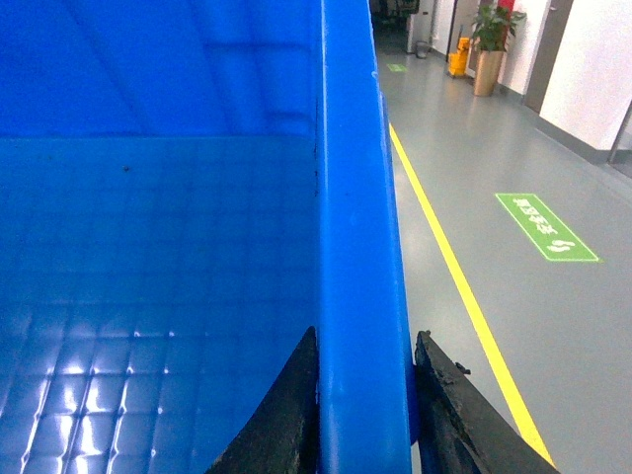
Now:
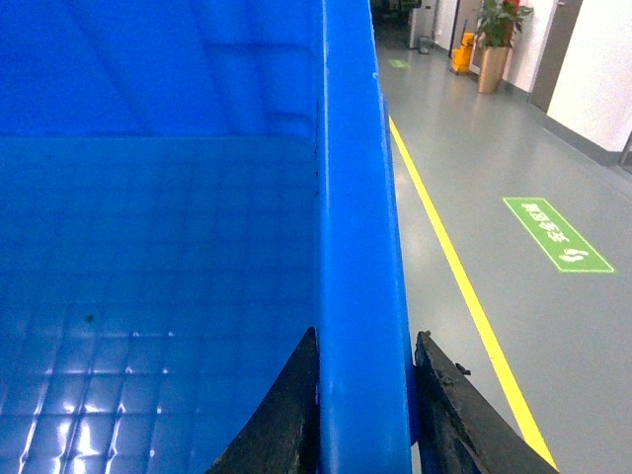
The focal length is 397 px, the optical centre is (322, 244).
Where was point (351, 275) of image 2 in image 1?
moved
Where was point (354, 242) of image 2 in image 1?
moved
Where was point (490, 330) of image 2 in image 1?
[481, 313]
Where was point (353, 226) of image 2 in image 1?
moved
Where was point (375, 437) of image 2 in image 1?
on the gripper
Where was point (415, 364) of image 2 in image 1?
on the gripper
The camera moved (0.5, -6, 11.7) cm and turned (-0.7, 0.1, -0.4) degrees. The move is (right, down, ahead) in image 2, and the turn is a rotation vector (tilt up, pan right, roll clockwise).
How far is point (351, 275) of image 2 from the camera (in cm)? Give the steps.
Same point in image 1: it moved, so can't triangulate
Estimated depth ≈ 8.1 cm
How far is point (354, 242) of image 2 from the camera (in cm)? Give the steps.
Same point in image 1: it moved, so can't triangulate
Estimated depth ≈ 8.4 cm
